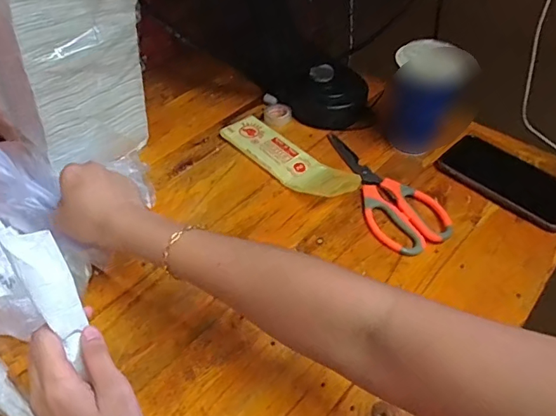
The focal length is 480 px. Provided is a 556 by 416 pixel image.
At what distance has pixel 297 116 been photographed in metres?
0.647

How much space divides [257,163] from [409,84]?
199mm

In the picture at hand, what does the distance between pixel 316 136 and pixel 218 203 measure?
16.4cm

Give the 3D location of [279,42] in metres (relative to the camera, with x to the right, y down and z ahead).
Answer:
(0.002, -0.238, 0.684)

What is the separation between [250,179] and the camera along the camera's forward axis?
56.0 cm

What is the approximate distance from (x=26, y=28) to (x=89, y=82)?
8.5 centimetres

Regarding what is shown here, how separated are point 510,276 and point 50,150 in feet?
1.604

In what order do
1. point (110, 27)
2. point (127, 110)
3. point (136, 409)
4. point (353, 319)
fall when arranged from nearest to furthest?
1. point (353, 319)
2. point (136, 409)
3. point (110, 27)
4. point (127, 110)

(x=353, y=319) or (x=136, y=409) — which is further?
(x=136, y=409)

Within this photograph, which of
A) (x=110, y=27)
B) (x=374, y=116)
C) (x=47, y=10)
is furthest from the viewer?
(x=374, y=116)

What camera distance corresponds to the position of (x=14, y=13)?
41.5 centimetres

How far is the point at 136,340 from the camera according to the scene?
0.420 metres

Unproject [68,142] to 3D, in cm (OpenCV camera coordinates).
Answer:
(-22.8, -7.1, 51.6)

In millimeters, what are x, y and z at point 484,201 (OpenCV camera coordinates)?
(234, -8, 538)

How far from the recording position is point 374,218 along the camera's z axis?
521 mm

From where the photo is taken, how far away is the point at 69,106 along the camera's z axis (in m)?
0.495

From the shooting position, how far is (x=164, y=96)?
677 mm

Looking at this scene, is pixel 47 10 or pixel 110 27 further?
pixel 110 27

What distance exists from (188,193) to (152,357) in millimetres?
201

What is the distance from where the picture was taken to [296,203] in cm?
53.2

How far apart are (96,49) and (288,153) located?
240mm

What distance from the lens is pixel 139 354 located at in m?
0.411
